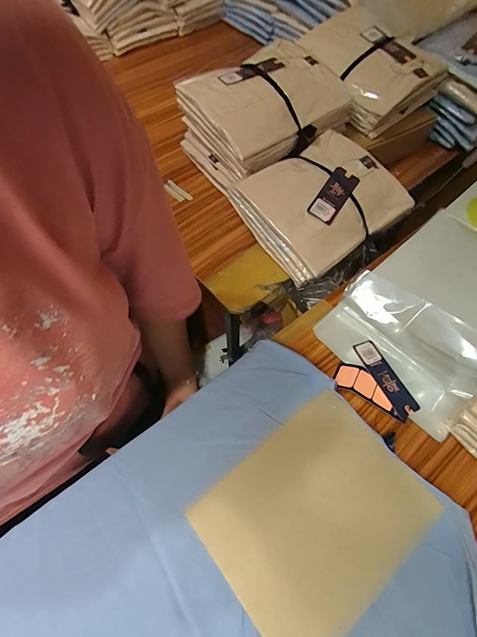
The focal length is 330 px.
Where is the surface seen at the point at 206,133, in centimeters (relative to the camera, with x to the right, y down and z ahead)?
(-6.0, -34.1, 60.5)

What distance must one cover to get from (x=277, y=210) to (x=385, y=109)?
1.093 feet

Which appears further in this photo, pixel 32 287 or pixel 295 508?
pixel 295 508

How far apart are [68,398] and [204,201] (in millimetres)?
572

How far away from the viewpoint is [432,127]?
0.741 m

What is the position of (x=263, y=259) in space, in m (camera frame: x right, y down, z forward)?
(0.046, -0.107, 0.597)

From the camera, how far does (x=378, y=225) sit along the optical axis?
572mm

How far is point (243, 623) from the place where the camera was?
349 millimetres

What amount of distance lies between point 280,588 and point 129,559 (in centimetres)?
17.6

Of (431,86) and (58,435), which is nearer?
(58,435)

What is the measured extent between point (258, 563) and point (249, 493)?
0.072 metres

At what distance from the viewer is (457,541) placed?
0.373m

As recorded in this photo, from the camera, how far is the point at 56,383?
0.214 meters

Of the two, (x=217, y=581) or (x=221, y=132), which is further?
(x=221, y=132)

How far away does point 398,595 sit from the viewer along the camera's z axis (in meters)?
0.356

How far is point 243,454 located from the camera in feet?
1.426

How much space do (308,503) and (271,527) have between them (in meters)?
0.053

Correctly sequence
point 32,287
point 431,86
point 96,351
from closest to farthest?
point 32,287 < point 96,351 < point 431,86

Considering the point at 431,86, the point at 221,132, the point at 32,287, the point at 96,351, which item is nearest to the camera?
the point at 32,287

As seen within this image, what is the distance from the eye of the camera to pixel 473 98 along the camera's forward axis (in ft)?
2.222

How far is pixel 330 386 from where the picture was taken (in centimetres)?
46.8

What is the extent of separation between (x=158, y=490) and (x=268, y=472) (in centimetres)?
14.3

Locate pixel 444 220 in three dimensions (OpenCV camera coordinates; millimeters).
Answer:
(395, -188, 626)
